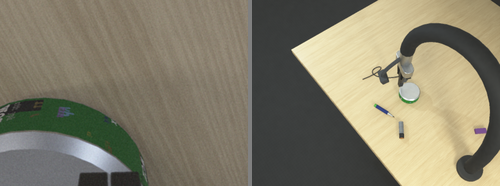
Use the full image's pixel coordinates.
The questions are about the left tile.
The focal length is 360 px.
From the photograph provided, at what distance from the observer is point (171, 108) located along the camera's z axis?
14.9cm

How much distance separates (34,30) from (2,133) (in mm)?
41

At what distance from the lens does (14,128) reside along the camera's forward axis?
0.384 feet

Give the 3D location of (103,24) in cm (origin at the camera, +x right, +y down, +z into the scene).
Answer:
(-0.8, -2.5, 13.3)

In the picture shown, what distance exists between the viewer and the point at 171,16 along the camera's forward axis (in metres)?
0.133

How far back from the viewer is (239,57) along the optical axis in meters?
0.141

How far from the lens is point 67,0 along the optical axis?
0.129 m

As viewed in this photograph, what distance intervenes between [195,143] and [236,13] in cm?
5.6

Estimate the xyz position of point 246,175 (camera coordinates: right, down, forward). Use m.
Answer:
(0.055, 0.037, 0.165)

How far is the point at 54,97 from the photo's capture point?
14.0 cm

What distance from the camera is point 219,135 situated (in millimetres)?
155

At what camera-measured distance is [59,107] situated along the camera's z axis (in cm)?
13.2

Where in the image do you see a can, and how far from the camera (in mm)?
(31,164), 116 mm

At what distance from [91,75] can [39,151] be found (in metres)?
0.040

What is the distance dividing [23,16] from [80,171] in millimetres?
60
